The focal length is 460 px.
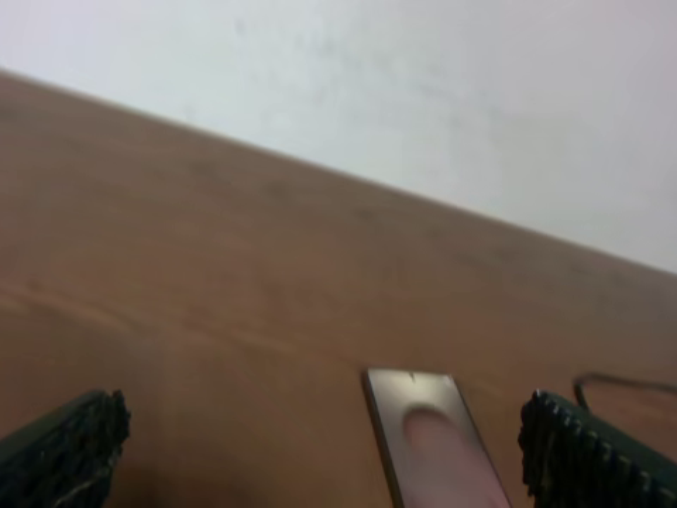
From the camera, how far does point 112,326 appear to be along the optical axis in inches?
11.30

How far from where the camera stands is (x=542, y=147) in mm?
640

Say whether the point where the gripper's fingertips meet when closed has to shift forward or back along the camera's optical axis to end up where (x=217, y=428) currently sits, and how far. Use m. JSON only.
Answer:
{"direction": "forward", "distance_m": 0.166}

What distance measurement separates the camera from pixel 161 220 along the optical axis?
1.289ft

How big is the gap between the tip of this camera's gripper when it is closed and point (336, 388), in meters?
0.232

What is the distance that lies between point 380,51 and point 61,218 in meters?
0.387

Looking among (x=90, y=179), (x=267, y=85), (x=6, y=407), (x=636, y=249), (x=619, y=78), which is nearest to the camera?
(x=6, y=407)

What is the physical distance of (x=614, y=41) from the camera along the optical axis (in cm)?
57.4

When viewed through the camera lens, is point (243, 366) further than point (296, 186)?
No

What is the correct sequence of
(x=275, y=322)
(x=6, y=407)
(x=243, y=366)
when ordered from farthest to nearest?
(x=275, y=322), (x=243, y=366), (x=6, y=407)

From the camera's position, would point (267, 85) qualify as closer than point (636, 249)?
Yes

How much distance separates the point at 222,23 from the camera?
0.501m

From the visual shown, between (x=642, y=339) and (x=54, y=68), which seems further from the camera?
(x=642, y=339)

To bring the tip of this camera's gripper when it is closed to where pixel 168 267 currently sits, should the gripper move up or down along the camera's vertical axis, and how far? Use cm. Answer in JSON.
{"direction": "up", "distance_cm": 2.4}

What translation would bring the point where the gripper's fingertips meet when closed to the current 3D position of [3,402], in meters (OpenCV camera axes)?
(-0.167, 0.042, 0.131)

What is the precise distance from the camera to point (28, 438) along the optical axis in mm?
69

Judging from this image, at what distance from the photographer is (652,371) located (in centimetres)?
51.2

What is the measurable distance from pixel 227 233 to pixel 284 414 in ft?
0.621

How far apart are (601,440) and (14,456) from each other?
0.090 meters

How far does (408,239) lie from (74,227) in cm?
34.9

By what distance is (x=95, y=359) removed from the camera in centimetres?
26.5

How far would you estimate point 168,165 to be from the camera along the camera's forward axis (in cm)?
47.1

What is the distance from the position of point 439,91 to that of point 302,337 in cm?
38.2

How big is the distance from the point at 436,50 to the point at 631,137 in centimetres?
32.5

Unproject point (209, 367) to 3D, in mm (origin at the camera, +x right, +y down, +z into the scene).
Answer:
(-83, 73, 292)

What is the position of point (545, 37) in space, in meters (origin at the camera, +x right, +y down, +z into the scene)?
(0.249, -0.262, 0.557)

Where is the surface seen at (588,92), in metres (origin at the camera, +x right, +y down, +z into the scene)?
(0.327, -0.211, 0.605)
